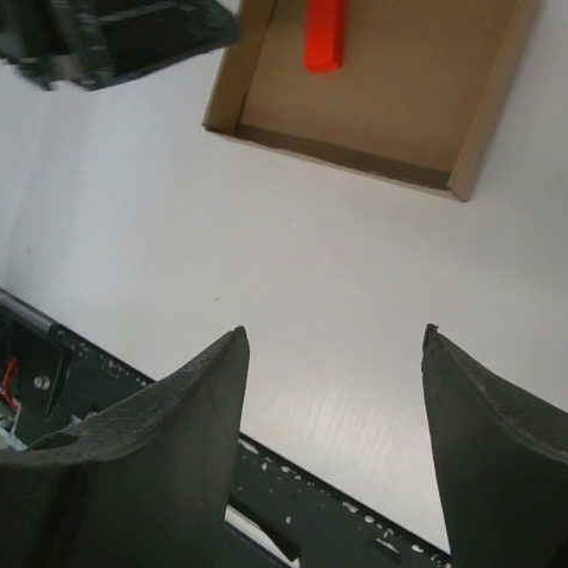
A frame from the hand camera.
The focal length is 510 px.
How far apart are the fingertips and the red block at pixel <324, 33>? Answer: 274 mm.
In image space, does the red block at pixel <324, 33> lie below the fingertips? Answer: No.
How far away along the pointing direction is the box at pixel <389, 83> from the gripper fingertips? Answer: 233 mm.
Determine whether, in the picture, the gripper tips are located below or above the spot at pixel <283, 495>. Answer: Above.
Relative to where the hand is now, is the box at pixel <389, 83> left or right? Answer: Right.
